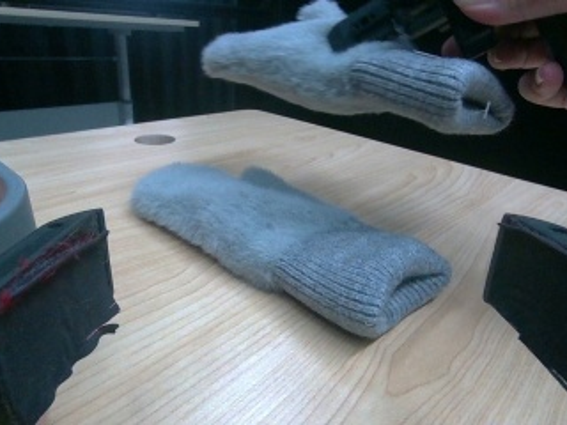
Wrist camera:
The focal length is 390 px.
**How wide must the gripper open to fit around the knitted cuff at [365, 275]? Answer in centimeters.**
6.7 cm

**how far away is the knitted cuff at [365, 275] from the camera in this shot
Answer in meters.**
0.181 m

